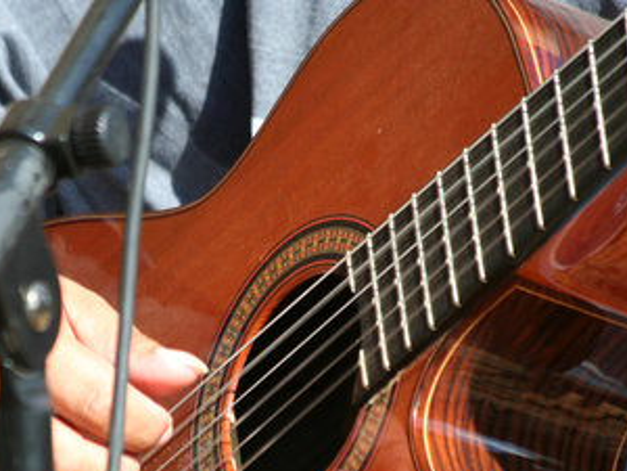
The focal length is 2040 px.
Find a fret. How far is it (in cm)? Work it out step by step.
Location: (377, 300)
Endpoints: (368, 235), (387, 369)
Apparent size = √((387 - 368)² + (369 - 235)²) = 135 px
True size ≈ 4.9 cm
Distance = focal length × true size / apparent size = 2040 × 4.9 / 135 = 74.0 cm
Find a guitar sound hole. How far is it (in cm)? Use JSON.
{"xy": [297, 392], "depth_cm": 77.9}
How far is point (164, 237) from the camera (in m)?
0.855
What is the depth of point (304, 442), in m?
0.774
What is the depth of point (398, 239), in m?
0.737
